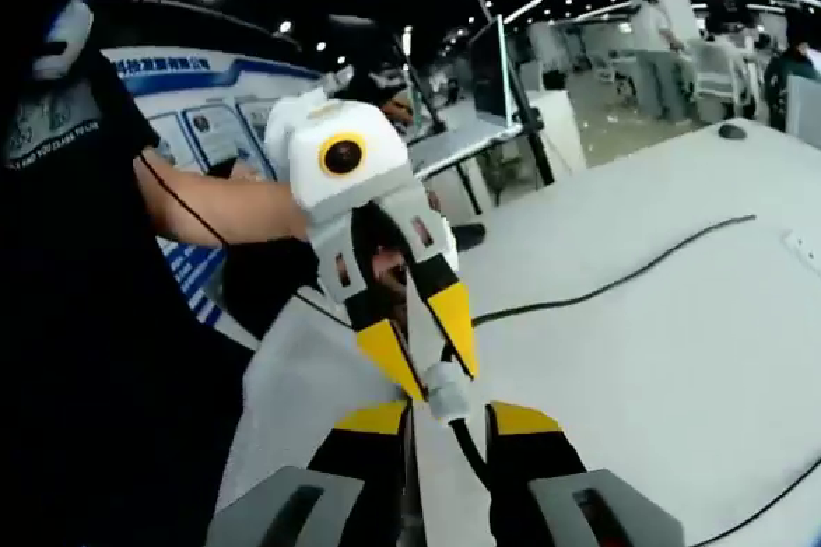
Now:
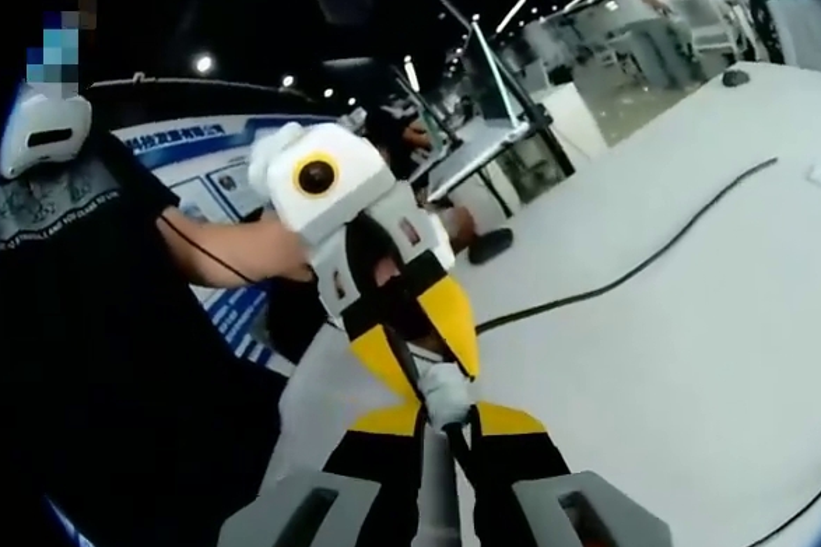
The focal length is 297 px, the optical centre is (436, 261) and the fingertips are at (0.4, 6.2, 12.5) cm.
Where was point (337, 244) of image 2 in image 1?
[343, 228]
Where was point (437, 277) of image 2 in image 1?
[448, 282]
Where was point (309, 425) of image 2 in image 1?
[273, 403]
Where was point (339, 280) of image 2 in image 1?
[342, 266]
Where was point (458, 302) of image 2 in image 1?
[464, 308]
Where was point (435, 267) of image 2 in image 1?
[447, 272]
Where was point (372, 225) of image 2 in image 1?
[382, 216]
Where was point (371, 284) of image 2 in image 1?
[372, 274]
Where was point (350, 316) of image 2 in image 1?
[354, 306]
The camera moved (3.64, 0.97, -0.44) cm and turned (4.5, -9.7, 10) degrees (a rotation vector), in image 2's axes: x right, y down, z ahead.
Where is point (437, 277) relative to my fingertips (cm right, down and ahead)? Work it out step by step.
Same point in image 1: (448, 282)
Lens distortion: small
Corrected for the turn = (448, 282) rotated by (-4.5, 9.7, -10) degrees = (505, 299)
Shift in x = 505 - 437 = 68 px
Pixels from centre = 505 - 436 = 69 px
Depth = (focal length * move right - pixels from centre * move ahead) / shift = (297 * 3.64 - 69 * (-0.44)) / 68 = (1081.08 - (-30.36)) / 68 = 1111.44 / 68 = 16.3 cm
Right of the camera = (x - centre x) * depth / focal length = (437 - 436) * 16.3 / 297 = 0.1 cm
Down from the camera = (y - centre y) * depth / focal length = (277 - 261) * 16.3 / 297 = 0.9 cm
Offset = (right, down, depth) - fingertips = (0.1, 0.9, 16.3) - (0.4, 6.2, 12.5) = (-0.3, -5.3, 3.8) cm
If I closed now, would that point be between the fingertips? no
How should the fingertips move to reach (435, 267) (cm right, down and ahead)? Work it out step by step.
Same point in image 1: (447, 272)
Lens distortion: small
Corrected for the turn = (447, 272) rotated by (-4.5, 9.7, -10) degrees = (502, 289)
Shift in x = 502 - 435 = 67 px
Pixels from centre = 502 - 436 = 66 px
Depth = (focal length * move right - pixels from centre * move ahead) / shift = (297 * 3.64 - 66 * (-0.44)) / 67 = (1081.08 - (-29.04)) / 67 = 1110.12 / 67 = 16.6 cm
Right of the camera = (x - centre x) * depth / focal length = (435 - 436) * 16.6 / 297 = -0.1 cm
Down from the camera = (y - centre y) * depth / focal length = (267 - 261) * 16.6 / 297 = 0.3 cm
Offset = (right, down, depth) - fingertips = (-0.1, 0.3, 16.6) - (0.4, 6.2, 12.5) = (-0.5, -5.9, 4.1) cm
If I closed now, would that point be between the fingertips? no
